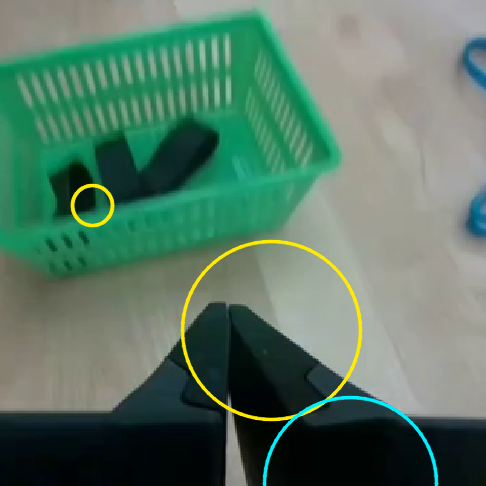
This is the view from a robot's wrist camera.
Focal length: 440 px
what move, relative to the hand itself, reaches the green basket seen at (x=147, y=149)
Left 1.4 in, up 0.7 in, forward 6.4 in.

